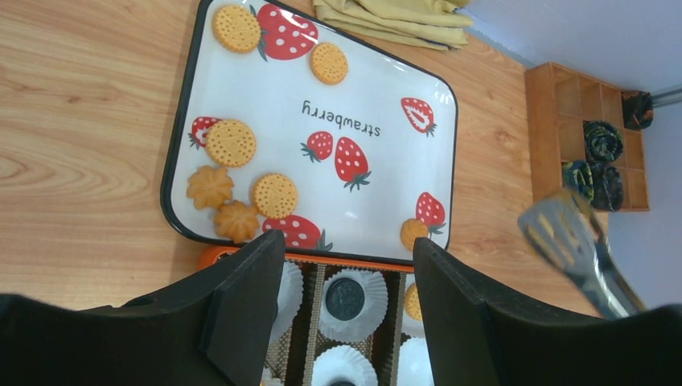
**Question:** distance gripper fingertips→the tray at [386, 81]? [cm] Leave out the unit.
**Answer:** 35.5

